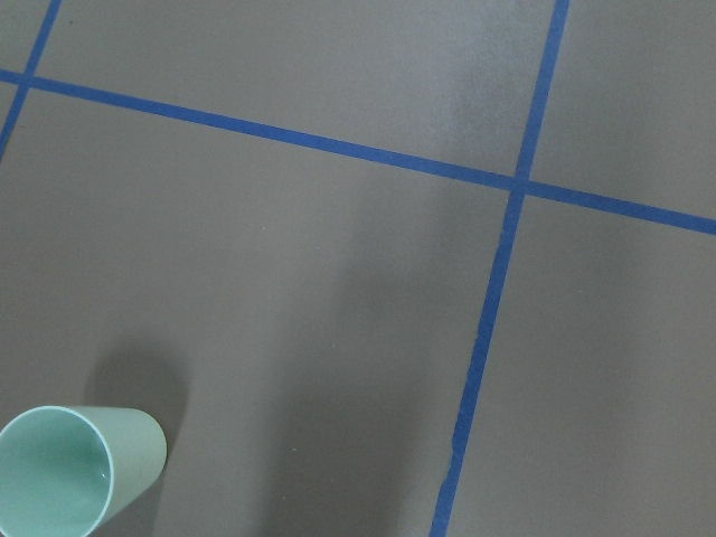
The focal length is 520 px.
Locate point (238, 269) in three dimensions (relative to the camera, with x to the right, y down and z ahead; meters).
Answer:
(-0.088, 0.002, 0.379)

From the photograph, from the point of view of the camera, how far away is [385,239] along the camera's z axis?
0.370m

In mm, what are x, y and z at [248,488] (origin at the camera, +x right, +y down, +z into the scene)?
(-75, 152, 353)

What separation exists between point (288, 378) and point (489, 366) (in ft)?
0.455

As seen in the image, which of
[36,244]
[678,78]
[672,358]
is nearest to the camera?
[672,358]

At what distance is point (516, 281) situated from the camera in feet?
1.162

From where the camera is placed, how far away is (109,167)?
40.4 cm

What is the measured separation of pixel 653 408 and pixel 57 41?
0.531 meters

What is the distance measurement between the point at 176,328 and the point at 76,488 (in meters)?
0.119

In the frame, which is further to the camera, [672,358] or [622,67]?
[622,67]

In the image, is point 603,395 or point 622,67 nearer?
point 603,395

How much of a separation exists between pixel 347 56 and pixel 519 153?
15.0cm

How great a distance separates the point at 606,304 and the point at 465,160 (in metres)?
0.138

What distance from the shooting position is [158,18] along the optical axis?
42.1 centimetres

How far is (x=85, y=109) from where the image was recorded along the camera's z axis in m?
0.415

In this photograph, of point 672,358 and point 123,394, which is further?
point 123,394

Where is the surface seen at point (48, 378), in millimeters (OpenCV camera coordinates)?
(-229, 83, 382)

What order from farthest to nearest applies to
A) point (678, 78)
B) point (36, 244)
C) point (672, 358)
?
point (36, 244) → point (678, 78) → point (672, 358)

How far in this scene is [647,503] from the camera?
1.060 feet

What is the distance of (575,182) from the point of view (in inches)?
14.19

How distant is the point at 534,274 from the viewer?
35.3 centimetres

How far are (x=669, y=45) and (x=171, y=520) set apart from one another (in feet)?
1.591

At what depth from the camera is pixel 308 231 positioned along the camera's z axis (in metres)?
0.377
